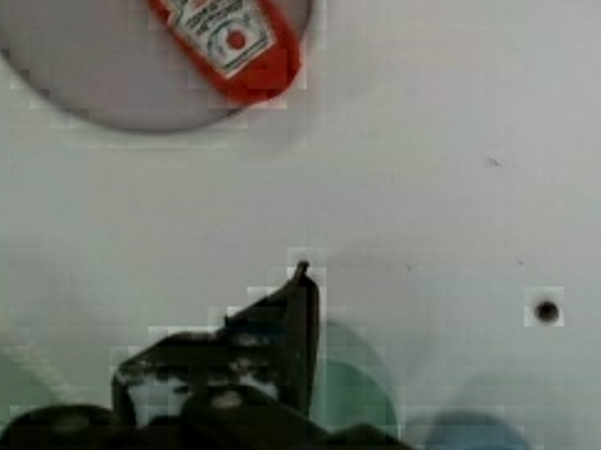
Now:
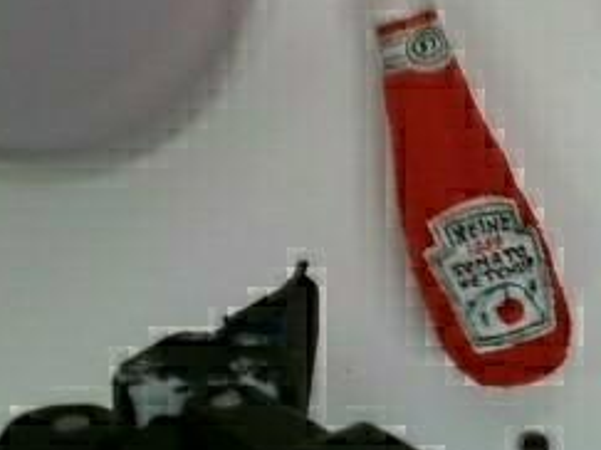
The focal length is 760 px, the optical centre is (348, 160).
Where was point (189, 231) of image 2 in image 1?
[192, 264]
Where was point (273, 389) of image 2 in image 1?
on the gripper
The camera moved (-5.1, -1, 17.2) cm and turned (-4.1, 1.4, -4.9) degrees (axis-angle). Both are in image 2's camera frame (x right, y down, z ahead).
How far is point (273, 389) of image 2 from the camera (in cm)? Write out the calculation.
In image 1: it moves with the camera, so can't triangulate
Depth ≈ 10.9 cm
